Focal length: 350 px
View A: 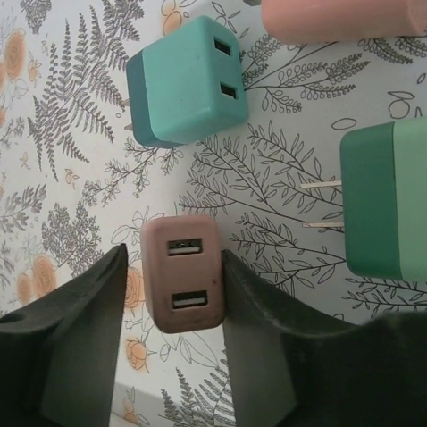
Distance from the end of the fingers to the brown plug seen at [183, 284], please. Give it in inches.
Around 1.1 inches

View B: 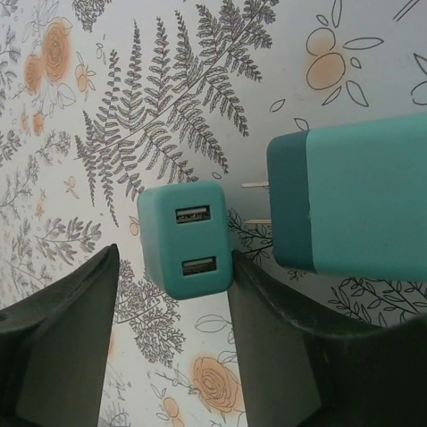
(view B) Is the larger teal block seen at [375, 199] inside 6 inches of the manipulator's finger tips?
Yes

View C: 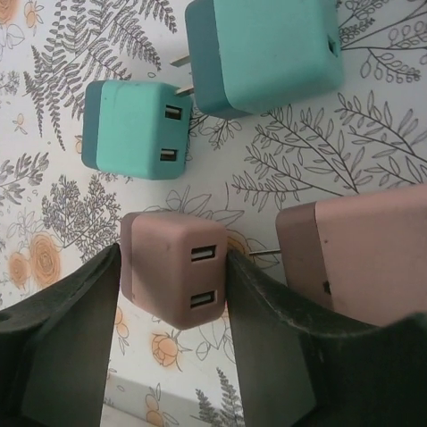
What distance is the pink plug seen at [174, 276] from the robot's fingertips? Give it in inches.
Around 1.0 inches

